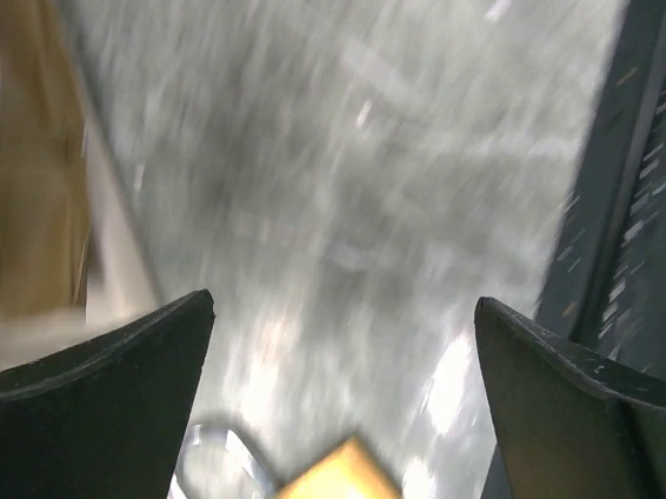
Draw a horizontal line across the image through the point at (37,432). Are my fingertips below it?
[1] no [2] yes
[1] no
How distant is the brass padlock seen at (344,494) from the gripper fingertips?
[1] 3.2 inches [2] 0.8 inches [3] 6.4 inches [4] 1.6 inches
[3] 6.4 inches
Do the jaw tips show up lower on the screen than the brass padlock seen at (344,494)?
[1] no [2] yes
[1] no
